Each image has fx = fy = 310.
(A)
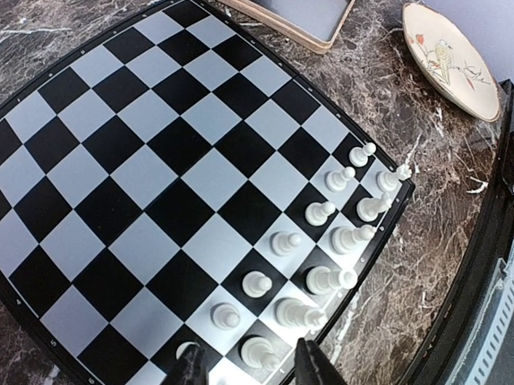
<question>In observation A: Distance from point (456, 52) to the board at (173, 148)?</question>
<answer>44.4 centimetres</answer>
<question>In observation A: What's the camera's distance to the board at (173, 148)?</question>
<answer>19.5 centimetres</answer>
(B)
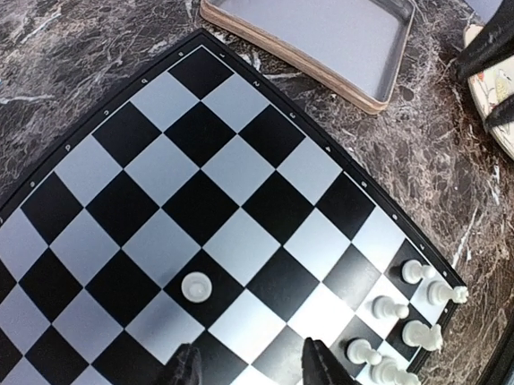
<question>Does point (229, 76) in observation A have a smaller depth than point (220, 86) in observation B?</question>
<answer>No</answer>
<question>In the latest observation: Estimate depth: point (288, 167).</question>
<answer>18.5 centimetres</answer>
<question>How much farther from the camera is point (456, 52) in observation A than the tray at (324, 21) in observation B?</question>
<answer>12.8 centimetres</answer>
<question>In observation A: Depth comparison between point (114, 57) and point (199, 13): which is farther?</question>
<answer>Point (199, 13)</answer>
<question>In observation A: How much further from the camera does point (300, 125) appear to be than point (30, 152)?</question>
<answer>6.5 centimetres</answer>
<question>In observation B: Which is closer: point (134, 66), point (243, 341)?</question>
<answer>Point (243, 341)</answer>
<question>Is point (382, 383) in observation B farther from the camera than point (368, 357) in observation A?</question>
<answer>No</answer>
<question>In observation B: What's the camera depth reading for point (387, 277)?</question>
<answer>18.3 centimetres</answer>
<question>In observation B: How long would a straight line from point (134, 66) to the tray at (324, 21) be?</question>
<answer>16.8 centimetres</answer>
